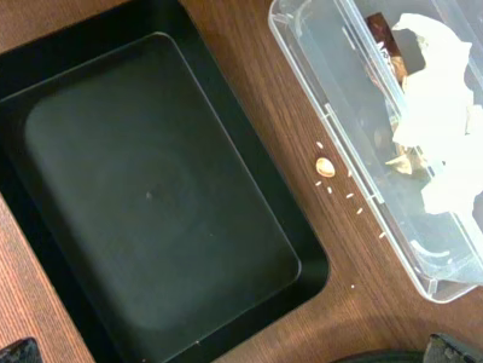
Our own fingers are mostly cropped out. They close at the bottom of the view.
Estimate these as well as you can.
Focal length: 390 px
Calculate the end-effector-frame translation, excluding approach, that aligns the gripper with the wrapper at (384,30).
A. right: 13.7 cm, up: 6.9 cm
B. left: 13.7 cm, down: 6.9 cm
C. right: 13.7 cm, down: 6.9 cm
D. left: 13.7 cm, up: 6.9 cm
A
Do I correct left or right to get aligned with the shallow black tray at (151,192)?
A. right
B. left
B
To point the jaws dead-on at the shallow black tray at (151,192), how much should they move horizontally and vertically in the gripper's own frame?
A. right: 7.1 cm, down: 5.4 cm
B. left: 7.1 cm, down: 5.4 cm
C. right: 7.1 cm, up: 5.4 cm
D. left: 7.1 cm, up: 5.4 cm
B
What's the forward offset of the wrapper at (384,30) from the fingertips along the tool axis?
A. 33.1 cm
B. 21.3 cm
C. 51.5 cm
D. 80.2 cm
A
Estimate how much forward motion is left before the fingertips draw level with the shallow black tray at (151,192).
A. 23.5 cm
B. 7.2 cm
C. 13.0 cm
A
